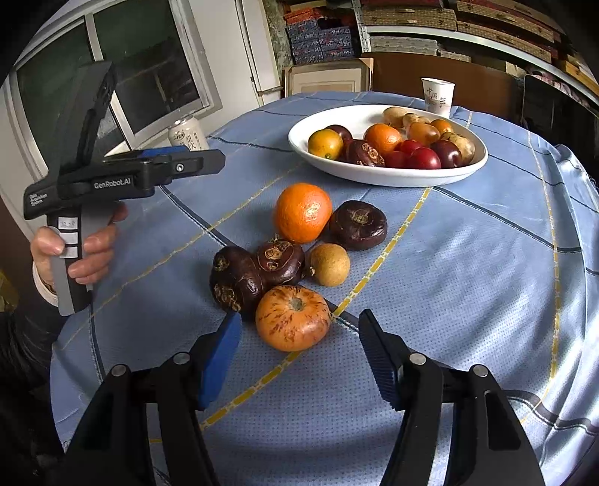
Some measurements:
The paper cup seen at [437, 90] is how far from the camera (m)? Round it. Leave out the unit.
0.31
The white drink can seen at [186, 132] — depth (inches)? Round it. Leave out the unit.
13
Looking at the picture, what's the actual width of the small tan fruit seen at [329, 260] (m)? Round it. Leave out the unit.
0.03
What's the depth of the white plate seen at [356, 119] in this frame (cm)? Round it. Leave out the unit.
33
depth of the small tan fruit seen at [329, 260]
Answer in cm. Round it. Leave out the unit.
14
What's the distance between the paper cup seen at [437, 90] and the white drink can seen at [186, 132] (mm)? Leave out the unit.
485
